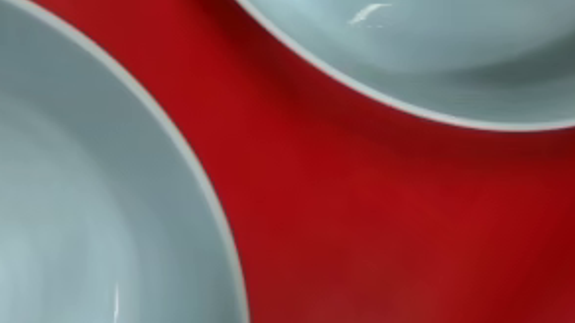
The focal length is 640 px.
For this photo, is the surface at column 20, row 195 or the surface at column 449, row 284 closer to the camera? Reply in plain English.
Answer: The surface at column 20, row 195, it seems.
The surface at column 128, row 310 or the surface at column 516, row 209, which one's closer? Reply in plain English.
Answer: It's the surface at column 128, row 310.
Along the viewing direction, how far away is the surface at column 530, row 93? Reply in plain English.
Answer: Estimated at 15.7 cm.
How far away from the viewer does the surface at column 487, row 294 sit? Reply in plain English.
Answer: Close to 17.0 cm.
